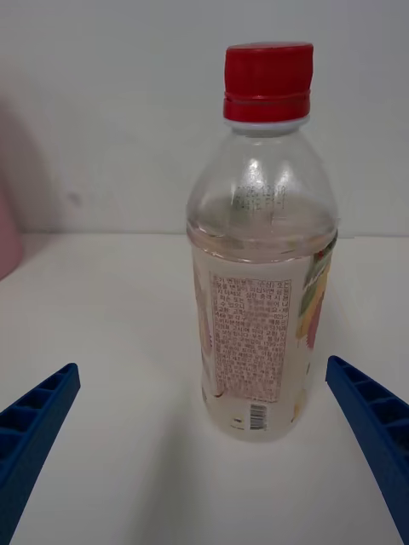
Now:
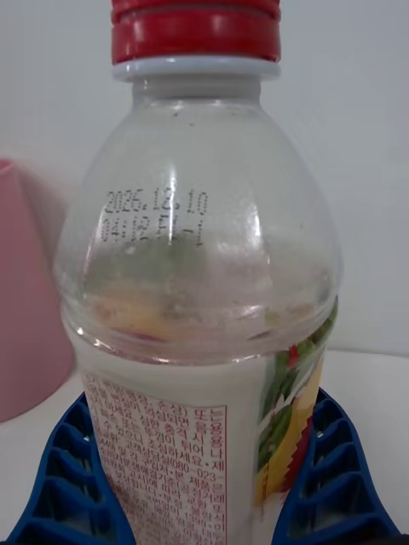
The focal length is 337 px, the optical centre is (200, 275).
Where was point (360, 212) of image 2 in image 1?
hidden
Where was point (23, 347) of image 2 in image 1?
out of view
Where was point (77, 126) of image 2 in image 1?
out of view
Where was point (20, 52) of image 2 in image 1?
out of view
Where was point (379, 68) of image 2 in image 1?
out of view
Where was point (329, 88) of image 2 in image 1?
out of view
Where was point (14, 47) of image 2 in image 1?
out of view
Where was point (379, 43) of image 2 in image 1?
out of view
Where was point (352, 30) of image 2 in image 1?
out of view
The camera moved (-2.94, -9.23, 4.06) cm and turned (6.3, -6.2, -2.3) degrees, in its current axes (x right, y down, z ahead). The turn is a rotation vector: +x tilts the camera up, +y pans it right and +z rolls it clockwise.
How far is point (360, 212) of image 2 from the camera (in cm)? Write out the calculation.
Same point in image 1: hidden, so can't triangulate
Depth ≈ 29.8 cm
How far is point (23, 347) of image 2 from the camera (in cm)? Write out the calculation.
Same point in image 1: out of view, so can't triangulate
Depth ≈ 31.7 cm
